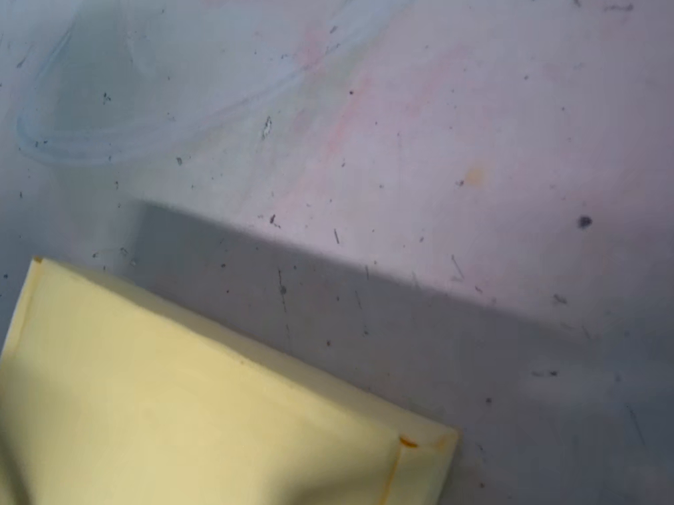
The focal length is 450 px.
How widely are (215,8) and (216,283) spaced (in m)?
0.122

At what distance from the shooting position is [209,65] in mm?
211

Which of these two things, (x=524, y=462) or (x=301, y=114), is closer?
(x=524, y=462)

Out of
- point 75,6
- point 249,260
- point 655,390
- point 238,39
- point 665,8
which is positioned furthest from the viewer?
point 75,6

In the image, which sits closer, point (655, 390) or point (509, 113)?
point (655, 390)

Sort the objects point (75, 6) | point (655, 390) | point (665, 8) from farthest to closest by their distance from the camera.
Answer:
point (75, 6) > point (665, 8) > point (655, 390)

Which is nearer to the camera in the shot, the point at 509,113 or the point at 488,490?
the point at 488,490

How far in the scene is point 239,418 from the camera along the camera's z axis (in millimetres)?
108

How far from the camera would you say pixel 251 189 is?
18.3 cm

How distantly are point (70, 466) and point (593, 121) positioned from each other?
180 mm

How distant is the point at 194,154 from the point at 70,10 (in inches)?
6.09

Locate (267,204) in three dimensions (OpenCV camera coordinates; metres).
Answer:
(-0.027, -0.016, 0.177)

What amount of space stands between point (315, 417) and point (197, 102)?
0.158 meters

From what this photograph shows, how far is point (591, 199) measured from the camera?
5.02 inches

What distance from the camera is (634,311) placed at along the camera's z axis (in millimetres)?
116

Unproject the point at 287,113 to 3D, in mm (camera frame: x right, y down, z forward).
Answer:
(-20, -50, 183)

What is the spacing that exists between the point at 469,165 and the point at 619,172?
3.9 cm

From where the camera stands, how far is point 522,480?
116 mm

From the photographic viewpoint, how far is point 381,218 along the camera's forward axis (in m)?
0.154

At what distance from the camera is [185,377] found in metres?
0.118

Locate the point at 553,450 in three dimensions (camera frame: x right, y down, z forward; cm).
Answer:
(5.6, 4.9, 11.5)

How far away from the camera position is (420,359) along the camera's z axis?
0.448 ft
